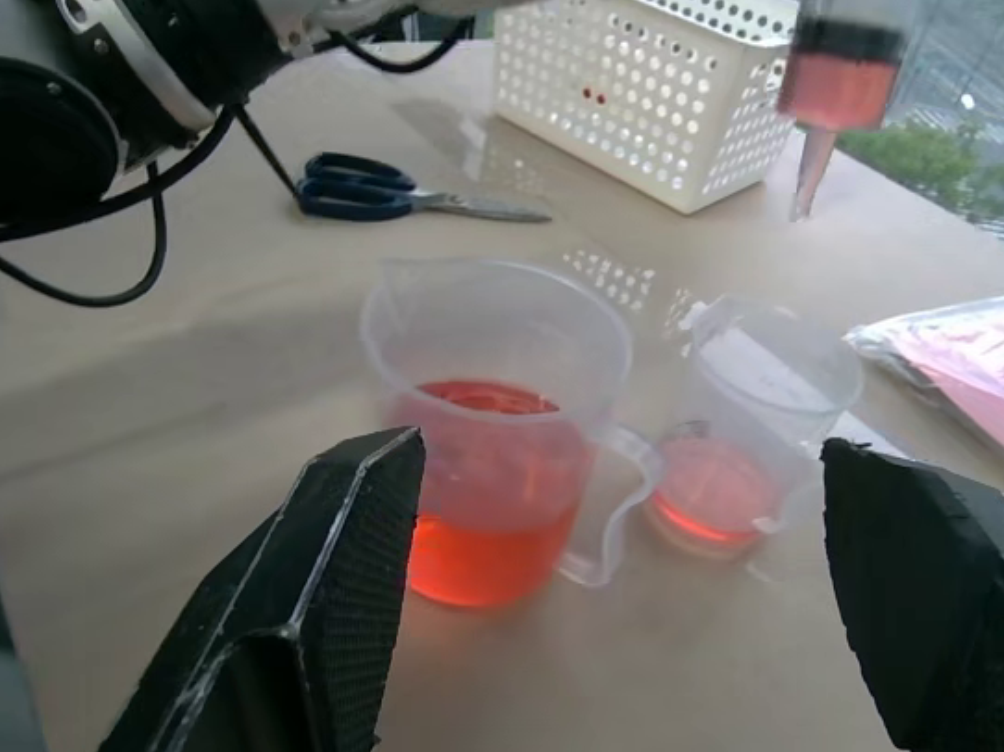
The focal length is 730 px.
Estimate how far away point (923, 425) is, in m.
0.420
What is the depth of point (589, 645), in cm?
27.7
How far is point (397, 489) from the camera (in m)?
0.090
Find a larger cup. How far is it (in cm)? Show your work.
Pixel: (525, 356)
Edges: (485, 262), (545, 581)
Apparent size = √((545 - 485)² + (581 - 262)²) = 325 px
Real size ≈ 12.6 cm
Depth = focal length × real size / apparent size = 730 × 12.6 / 325 = 28.3 cm
